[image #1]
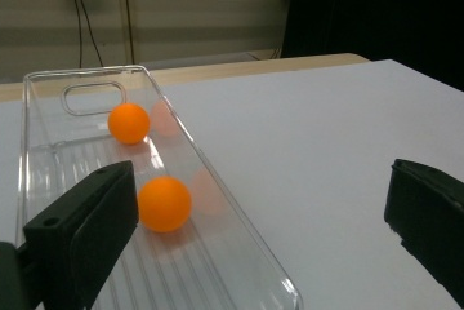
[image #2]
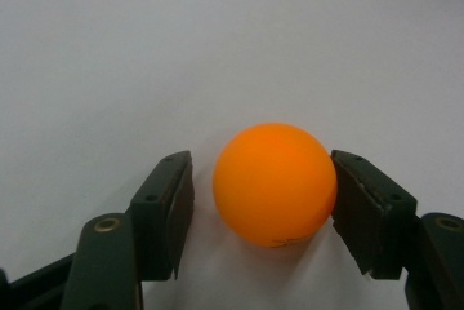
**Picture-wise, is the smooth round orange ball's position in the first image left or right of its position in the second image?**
Left

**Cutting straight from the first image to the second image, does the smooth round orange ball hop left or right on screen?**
Right

